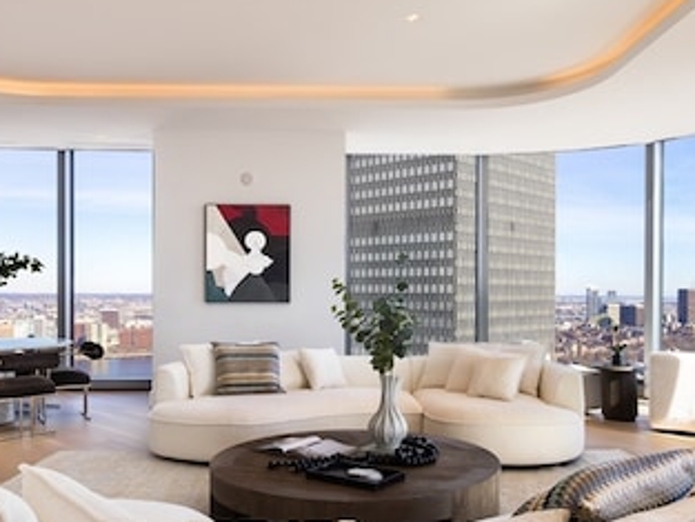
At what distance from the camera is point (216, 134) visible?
7292 mm

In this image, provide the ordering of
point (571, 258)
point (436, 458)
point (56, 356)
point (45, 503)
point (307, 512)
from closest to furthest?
point (45, 503), point (307, 512), point (436, 458), point (56, 356), point (571, 258)

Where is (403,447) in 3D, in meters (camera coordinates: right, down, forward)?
(0.30, 1.01, 3.93)

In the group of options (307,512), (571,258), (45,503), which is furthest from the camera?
(571,258)

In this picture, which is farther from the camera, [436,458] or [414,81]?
[414,81]

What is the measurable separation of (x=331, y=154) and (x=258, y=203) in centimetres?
84

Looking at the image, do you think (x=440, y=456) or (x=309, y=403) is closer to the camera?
(x=440, y=456)

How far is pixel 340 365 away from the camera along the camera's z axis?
6035mm

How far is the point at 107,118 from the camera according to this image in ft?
22.8

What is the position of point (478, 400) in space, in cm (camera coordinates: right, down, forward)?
(95, 101, 528)

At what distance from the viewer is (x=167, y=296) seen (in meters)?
7.20

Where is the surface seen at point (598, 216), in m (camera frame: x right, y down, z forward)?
(2.74, -0.46, 8.16)

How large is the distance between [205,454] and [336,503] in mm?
2180

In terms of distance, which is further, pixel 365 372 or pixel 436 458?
pixel 365 372

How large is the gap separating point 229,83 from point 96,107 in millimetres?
1212

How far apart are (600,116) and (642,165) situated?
5.13 ft

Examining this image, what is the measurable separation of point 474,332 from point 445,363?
2.68 metres

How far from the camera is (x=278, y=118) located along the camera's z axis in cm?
679

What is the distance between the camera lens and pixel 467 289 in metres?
8.45

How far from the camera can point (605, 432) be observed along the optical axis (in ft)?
21.0

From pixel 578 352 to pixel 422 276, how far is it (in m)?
1.91

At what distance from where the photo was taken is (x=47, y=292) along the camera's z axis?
29.2 ft

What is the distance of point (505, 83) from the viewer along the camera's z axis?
20.5 feet
